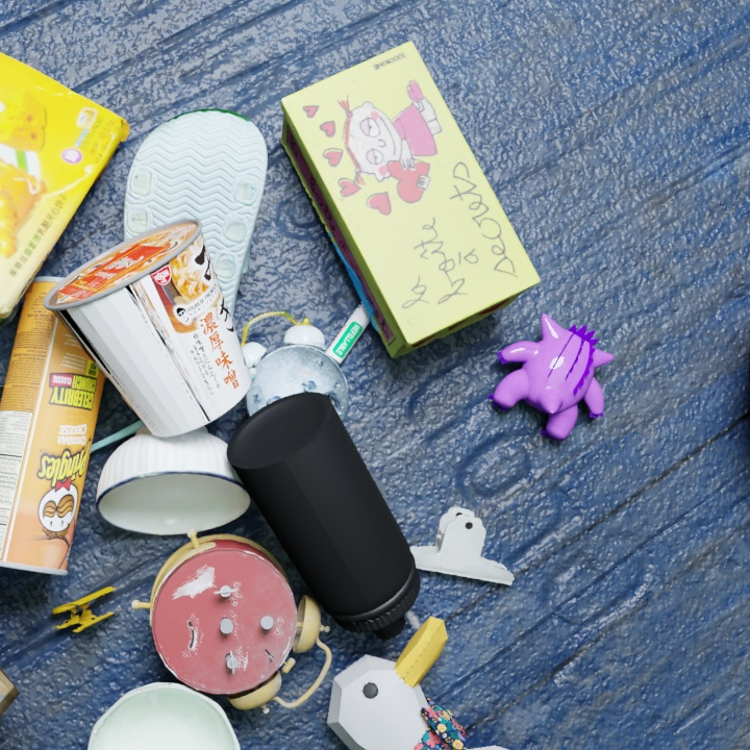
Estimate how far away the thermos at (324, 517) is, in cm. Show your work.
Opposite edges: (263, 407), (399, 632)
Actual size across the line of sight ≈ 20.2 cm
Size in the image = √((399 − 263)² + (632 − 407)²) = 263 px
Focal length ≈ 960 px
Distance from the camera = focal length × actual size / size in the image = 960 × 20.2 / 263 = 73.7 cm
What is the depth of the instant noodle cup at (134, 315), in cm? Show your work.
Opposite edges: (116, 246), (192, 432)
Actual size across the line of sight ≈ 14.5 cm
Size in the image = √((192 − 116)² + (432 − 246)²) = 201 px
Distance from the camera = focal length × actual size / size in the image = 960 × 14.5 / 201 = 69.3 cm
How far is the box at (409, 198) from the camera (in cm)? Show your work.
Opposite edges: (337, 73), (469, 326)
Actual size across the line of sight ≈ 22.9 cm
Size in the image = √((469 − 337)² + (326 − 73)²) = 285 px
Distance from the camera = focal length × actual size / size in the image = 960 × 22.9 / 285 = 77.1 cm
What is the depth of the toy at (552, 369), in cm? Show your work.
Opposite edges: (498, 352), (603, 414)
Actual size across the line of sight ≈ 10.2 cm
Size in the image = √((603 − 498)² + (414 − 352)²) = 122 px
Distance from the camera = focal length × actual size / size in the image = 960 × 10.2 / 122 = 80.3 cm
